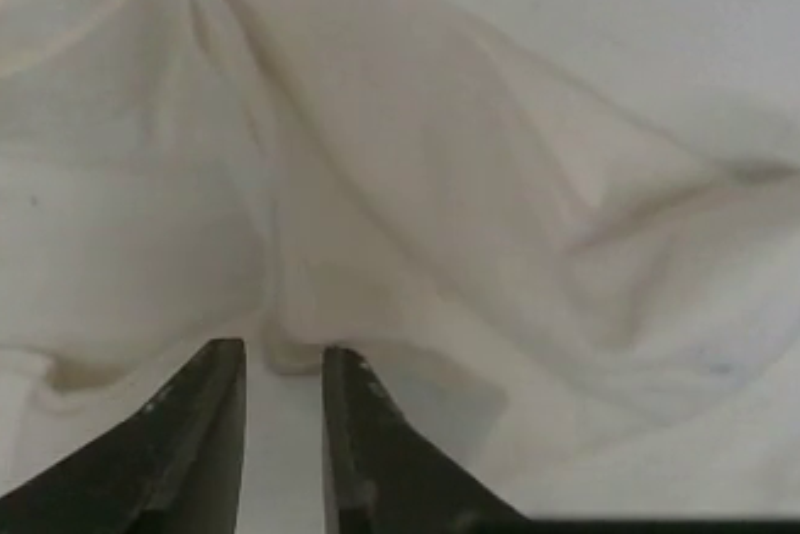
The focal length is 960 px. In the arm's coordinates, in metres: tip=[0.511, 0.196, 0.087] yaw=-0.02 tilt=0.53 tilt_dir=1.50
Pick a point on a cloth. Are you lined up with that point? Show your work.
Cloth: pixel (120, 125)
Going straight down, the gripper lands at: (283, 223)
Offset right in the image ~ -0.034 m
Offset up in the image ~ 0.023 m
Image right, in the arm's axes = (cos(yaw), sin(yaw)) = (cos(-0.02), sin(-0.02)) = (1.000, -0.020)
Image up, in the arm's axes = (-sin(yaw), cos(yaw)) = (0.020, 1.000)
Move = offset right * image right + offset up * image up = -0.034 * (1.000, -0.020) + 0.023 * (0.020, 1.000) = (-0.034, 0.024) m
Target = tip + move = (0.511, 0.196) + (-0.034, 0.024) = (0.477, 0.220) m
Length of the move = sqrt((-0.034)**2 + 0.024**2) = 0.042 m
Lined up (within 0.02 m)? 0.042 >= 0.02, so no
